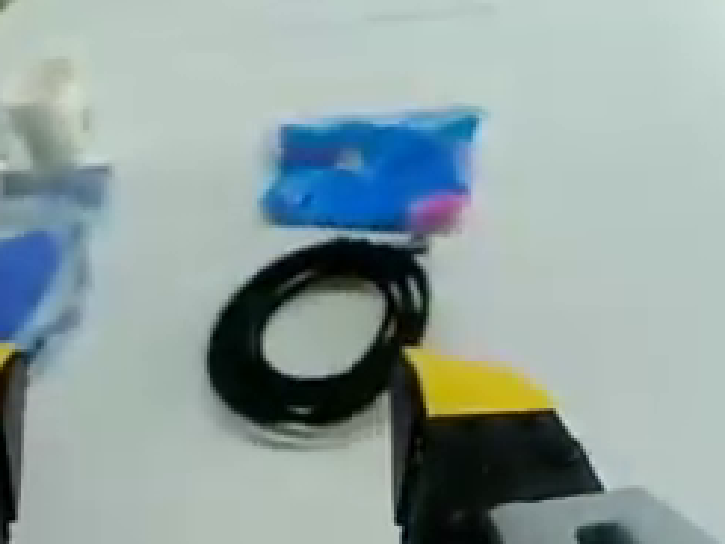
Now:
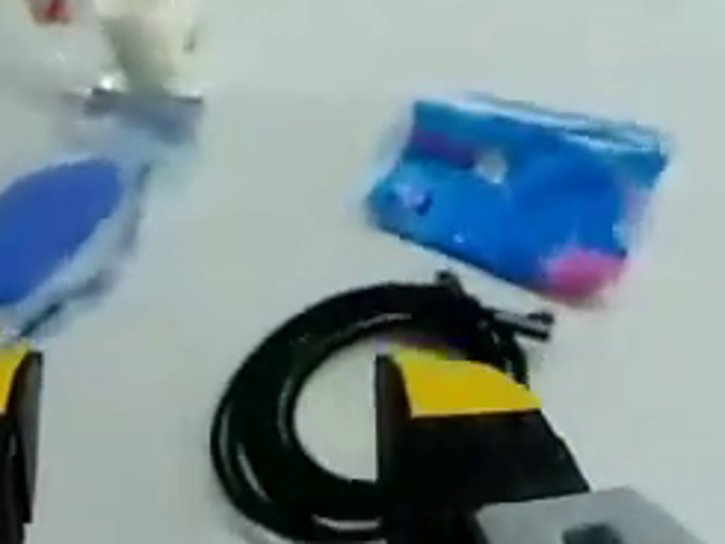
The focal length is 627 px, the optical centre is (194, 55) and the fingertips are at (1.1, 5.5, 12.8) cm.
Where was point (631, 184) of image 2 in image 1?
[458, 144]
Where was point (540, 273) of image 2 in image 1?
[406, 216]
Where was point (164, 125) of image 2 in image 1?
[80, 193]
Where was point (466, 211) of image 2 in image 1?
[339, 194]
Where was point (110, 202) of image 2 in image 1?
[55, 259]
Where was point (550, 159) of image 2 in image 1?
[393, 144]
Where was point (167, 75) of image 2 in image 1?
[73, 151]
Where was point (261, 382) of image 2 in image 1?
[231, 338]
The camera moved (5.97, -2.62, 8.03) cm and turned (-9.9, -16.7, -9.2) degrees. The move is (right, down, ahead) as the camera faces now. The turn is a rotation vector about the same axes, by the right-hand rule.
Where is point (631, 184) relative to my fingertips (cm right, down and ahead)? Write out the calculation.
Same point in image 1: (458, 144)
Lens distortion: too large to triangulate
Depth by eye ≈ 21.2 cm
Right of the camera ≈ 18.3 cm
Down from the camera ≈ 5.4 cm
From the fingertips = (right, down, depth) - fingertips = (18.3, 5.4, 21.2) - (1.1, 5.5, 12.8) = (17.2, -0.1, 8.4) cm
If I closed now, would that point be between the fingertips? no
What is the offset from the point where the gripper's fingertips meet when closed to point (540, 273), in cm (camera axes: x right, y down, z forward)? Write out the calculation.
Same point in image 1: (406, 216)
Lens distortion: too large to triangulate
Depth by eye ≈ 21.5 cm
Right of the camera ≈ 14.0 cm
Down from the camera ≈ 8.8 cm
From the fingertips = (right, down, depth) - fingertips = (14.0, 8.8, 21.5) - (1.1, 5.5, 12.8) = (12.9, 3.3, 8.7) cm
If I closed now, would that point be between the fingertips? no
